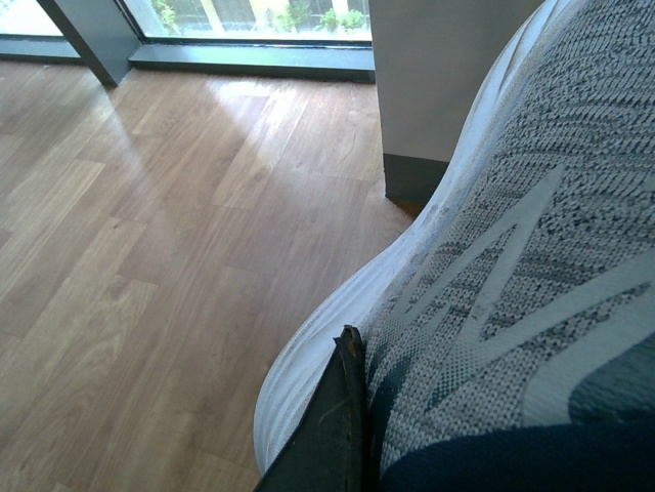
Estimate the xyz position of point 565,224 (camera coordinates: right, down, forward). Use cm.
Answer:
(4.6, -0.5, 7.9)

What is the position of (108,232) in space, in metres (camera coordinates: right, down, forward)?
(-0.496, -0.044, 0.922)

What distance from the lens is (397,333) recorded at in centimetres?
7.5

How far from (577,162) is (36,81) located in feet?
5.931

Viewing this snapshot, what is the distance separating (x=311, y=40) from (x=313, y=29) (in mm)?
40

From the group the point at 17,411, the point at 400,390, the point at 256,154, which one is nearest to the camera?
the point at 400,390

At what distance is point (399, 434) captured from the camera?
0.068 meters

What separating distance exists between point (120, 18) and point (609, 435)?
4.615 feet

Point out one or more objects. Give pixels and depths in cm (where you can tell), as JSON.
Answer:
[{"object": "pillar", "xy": [430, 83]}, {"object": "low window", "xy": [245, 15]}, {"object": "sneaker", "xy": [512, 256], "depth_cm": 8.0}]

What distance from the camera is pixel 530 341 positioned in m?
0.073

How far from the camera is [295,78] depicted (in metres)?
1.088

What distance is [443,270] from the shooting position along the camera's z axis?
0.084 metres

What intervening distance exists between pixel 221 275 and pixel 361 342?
29.20 inches

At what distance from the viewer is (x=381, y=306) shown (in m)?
0.090

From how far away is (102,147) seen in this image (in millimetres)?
1115

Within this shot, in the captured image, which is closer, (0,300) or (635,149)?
(635,149)

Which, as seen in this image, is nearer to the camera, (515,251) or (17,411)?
(515,251)

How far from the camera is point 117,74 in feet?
3.818
